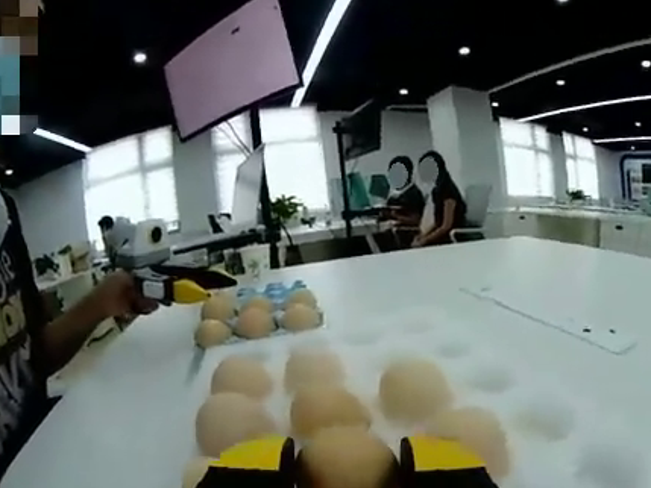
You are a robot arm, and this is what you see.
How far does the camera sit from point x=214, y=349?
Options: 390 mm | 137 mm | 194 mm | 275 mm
275 mm
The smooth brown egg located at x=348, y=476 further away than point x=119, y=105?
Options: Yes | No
No
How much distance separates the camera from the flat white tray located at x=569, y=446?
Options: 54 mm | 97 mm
97 mm
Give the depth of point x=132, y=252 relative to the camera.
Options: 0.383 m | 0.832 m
0.383 m
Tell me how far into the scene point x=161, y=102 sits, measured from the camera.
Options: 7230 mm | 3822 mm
3822 mm
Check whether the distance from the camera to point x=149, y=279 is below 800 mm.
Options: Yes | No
Yes
